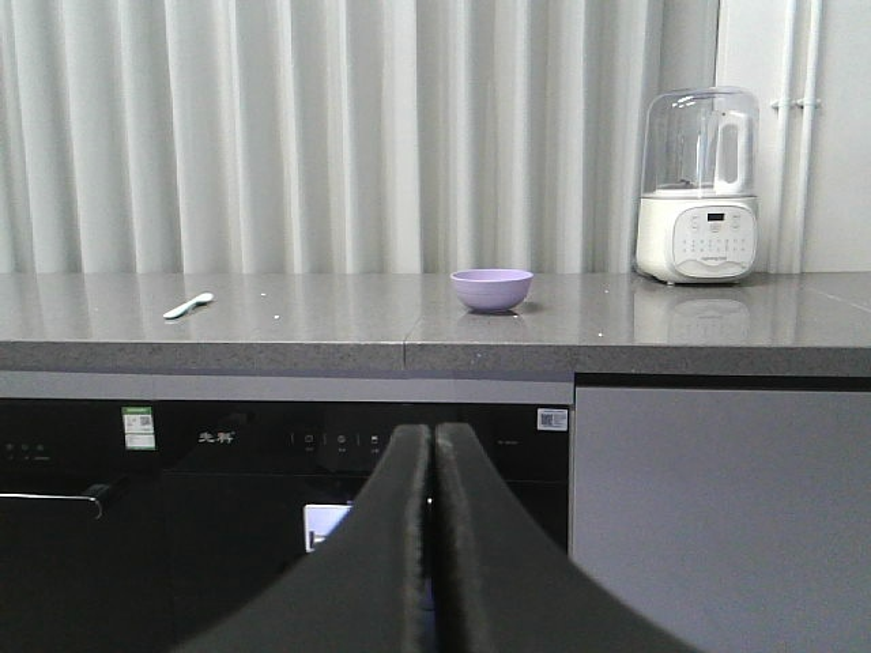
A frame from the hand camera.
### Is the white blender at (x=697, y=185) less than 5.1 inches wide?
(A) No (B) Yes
A

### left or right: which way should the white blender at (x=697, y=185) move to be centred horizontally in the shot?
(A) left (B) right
A

